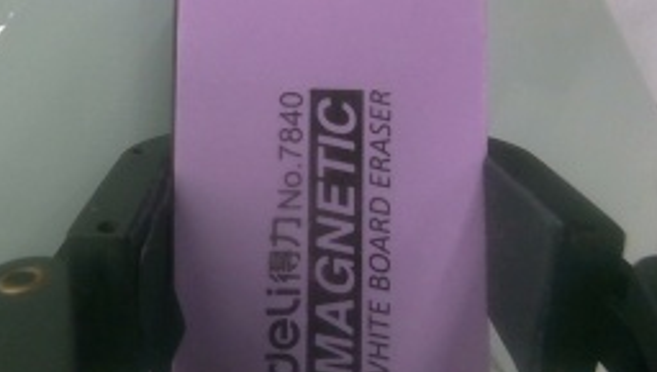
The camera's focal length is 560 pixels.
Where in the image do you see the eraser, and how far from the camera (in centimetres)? [340, 193], 8.8 cm
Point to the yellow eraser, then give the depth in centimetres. Not in the image
